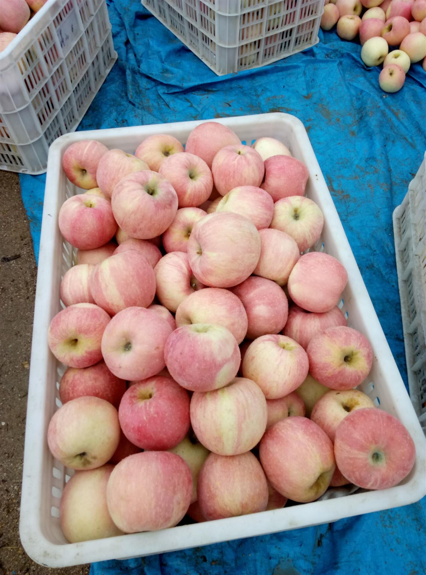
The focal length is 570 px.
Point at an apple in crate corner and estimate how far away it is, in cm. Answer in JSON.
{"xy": [149, 492], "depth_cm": 53.3}
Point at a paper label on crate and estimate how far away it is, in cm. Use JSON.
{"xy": [68, 30], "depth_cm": 105.2}
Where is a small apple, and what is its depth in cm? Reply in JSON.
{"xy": [373, 449], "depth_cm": 55.9}
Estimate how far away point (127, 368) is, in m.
0.588
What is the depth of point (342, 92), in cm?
124.9
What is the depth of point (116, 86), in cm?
126.2
